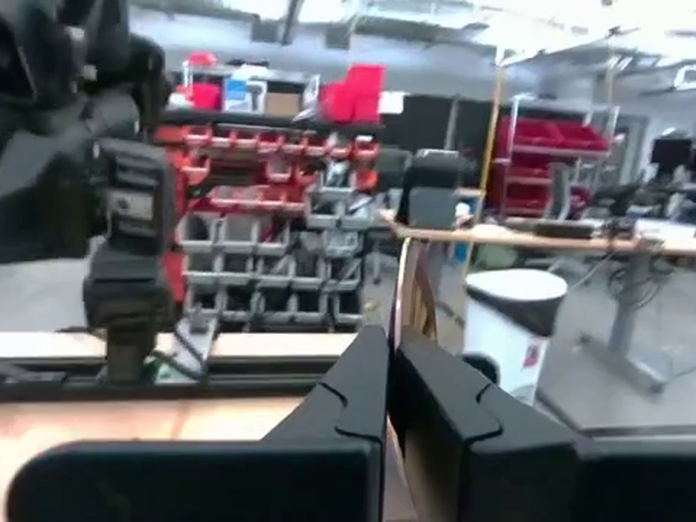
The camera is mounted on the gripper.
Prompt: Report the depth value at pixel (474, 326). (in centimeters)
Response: About 209.1 centimeters

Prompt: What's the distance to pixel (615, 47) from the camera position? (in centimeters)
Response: About 480.7 centimeters

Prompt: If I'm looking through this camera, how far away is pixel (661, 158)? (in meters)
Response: About 4.748 meters

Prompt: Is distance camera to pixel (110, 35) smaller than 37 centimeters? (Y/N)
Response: Y

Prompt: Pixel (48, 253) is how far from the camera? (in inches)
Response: About 8.6 inches

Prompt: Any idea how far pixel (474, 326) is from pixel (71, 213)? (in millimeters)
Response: About 2026 millimeters

